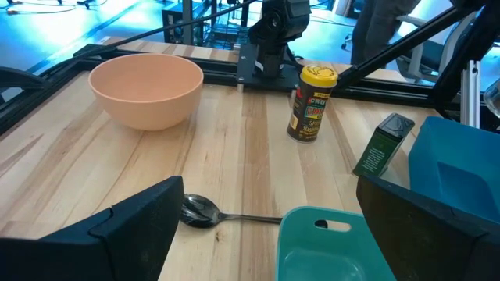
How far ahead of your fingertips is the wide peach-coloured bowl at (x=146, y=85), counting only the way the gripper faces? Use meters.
around 0.32 meters
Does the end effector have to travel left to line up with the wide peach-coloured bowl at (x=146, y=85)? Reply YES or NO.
YES
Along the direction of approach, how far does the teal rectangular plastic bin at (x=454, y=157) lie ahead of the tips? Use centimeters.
around 25 centimeters
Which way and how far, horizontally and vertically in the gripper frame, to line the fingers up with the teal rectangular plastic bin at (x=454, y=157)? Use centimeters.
right 29 centimeters, down 9 centimeters
